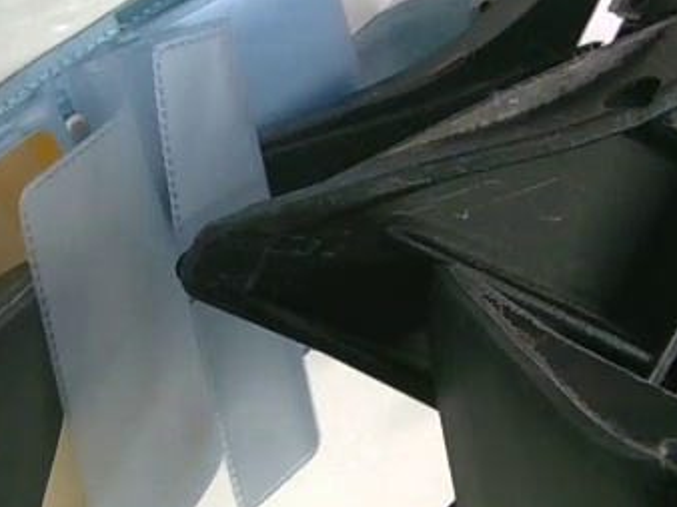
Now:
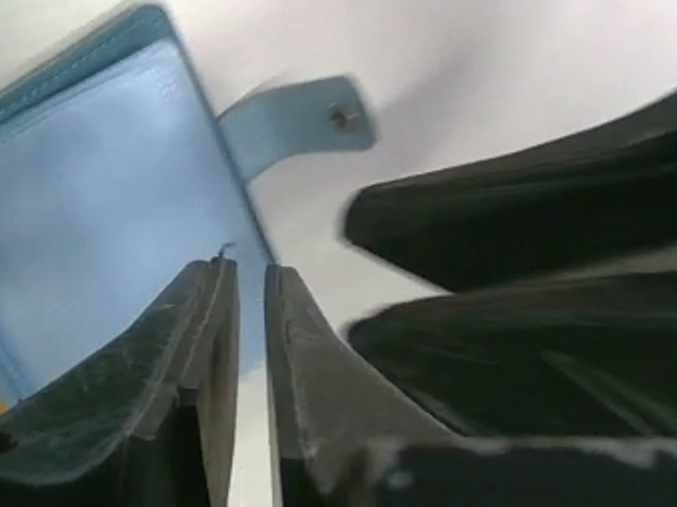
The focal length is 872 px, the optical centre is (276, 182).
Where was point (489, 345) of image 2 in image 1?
moved
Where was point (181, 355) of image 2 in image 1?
on the gripper
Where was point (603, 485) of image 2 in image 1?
on the gripper
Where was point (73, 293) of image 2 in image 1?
hidden
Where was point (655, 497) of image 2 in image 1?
on the gripper
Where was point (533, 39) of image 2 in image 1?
out of view
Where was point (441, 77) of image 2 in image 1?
hidden
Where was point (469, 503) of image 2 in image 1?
on the gripper
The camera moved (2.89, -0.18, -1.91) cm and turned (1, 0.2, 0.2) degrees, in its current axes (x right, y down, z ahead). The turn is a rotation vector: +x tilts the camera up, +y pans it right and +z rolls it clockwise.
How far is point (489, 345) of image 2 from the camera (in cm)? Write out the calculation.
Same point in image 1: it moved, so can't triangulate
Depth ≈ 15.9 cm
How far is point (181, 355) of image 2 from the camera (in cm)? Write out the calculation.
Same point in image 1: it moves with the camera, so can't triangulate
Depth ≈ 9.9 cm
